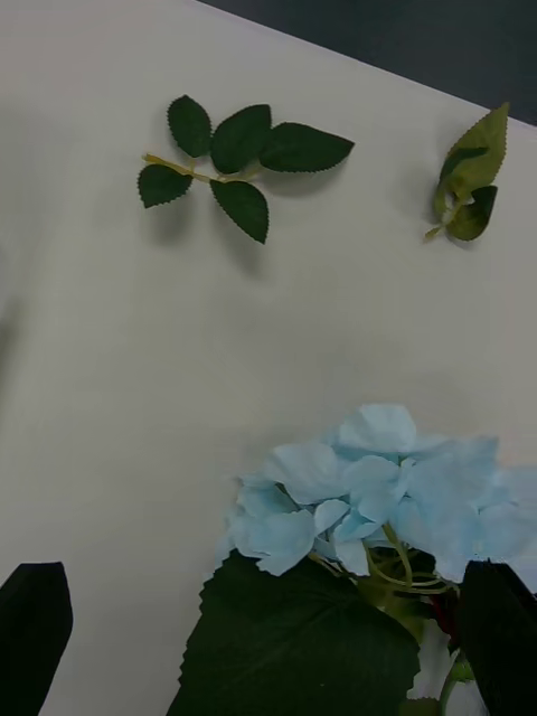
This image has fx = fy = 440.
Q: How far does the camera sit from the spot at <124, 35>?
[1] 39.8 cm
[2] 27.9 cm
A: [2]
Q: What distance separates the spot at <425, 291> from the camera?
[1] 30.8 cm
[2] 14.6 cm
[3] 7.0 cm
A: [1]
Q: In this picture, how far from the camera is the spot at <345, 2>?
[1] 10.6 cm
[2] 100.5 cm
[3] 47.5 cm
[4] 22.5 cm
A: [2]
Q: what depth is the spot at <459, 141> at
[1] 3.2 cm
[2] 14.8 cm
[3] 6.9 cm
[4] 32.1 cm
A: [4]
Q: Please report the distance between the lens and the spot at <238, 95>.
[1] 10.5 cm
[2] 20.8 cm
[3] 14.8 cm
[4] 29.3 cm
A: [4]
